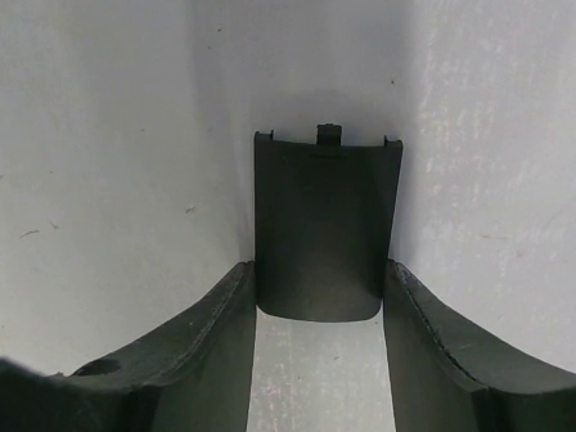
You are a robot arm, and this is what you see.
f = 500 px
**Question:** Given the point at x=216, y=22 and the point at x=100, y=229, return the one farther from the camera. Answer in a sentence.
**Answer:** The point at x=100, y=229 is further away.

**Question:** What's the camera depth reading for the point at x=5, y=62? Tell me briefly.
**Answer:** 12.8 cm, roughly.

**Question:** What's the depth to the point at x=343, y=113? Answer in a sentence.
**Answer:** It's 12.5 cm away.

